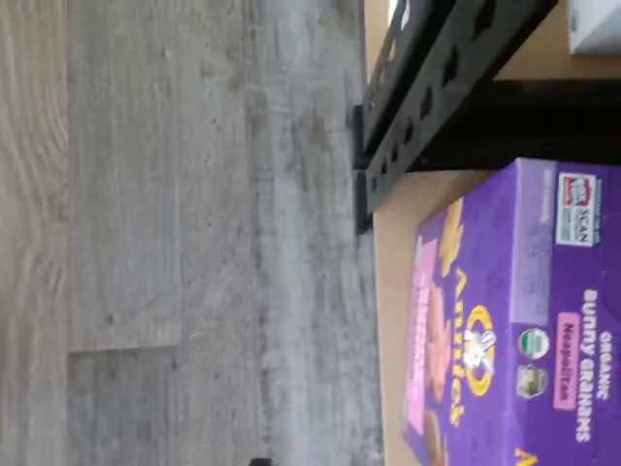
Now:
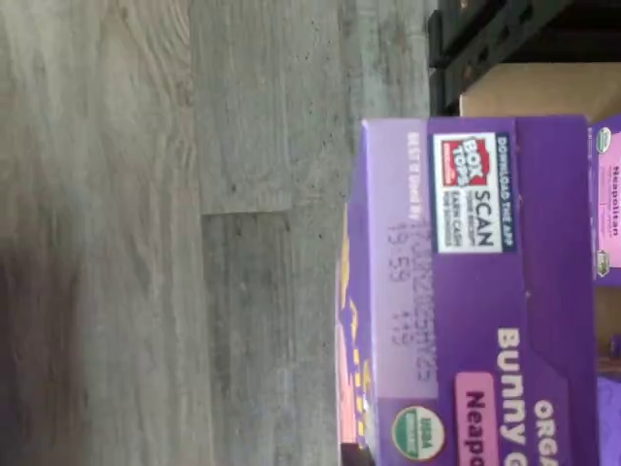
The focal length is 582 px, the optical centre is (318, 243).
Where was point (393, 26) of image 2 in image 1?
[310, 123]
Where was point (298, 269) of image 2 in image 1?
[186, 420]
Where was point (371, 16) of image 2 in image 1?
[284, 112]
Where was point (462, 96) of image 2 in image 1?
[375, 209]
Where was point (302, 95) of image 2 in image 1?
[199, 205]
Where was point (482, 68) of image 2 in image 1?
[381, 180]
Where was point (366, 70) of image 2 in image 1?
[277, 173]
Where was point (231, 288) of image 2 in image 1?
[100, 446]
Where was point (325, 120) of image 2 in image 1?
[227, 234]
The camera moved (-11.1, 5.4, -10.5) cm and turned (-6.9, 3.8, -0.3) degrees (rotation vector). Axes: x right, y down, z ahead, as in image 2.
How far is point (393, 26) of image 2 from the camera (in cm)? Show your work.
Same point in image 1: (310, 123)
Lens distortion: small
With the camera's turn undone = (310, 123) rotated by (6.9, -3.8, 0.3) degrees = (271, 47)
Disparity in x = 271 − 393 = -122 px
Pixels from centre = 271 − 318 = -47 px
Depth = (focal length × move right − pixels from centre × move ahead) / disparity = (582 × (-11.1) − (-47) × (-10.5)) / (-122) = (-6460.2 − 493.5) / (-122) = -6953.7 / (-122) = 57.0 cm
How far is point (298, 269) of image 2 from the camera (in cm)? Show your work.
Same point in image 1: (186, 420)
Lens distortion: small
With the camera's turn undone = (186, 420) rotated by (6.9, -3.8, 0.3) degrees = (148, 347)
Disparity in x = 148 − 298 = -150 px
Pixels from centre = 148 − 318 = -170 px
Depth = (focal length × move right − pixels from centre × move ahead) / disparity = (582 × (-11.1) − (-170) × (-10.5)) / (-150) = (-6460.2 − 1785) / (-150) = -8245.2 / (-150) = 55.0 cm
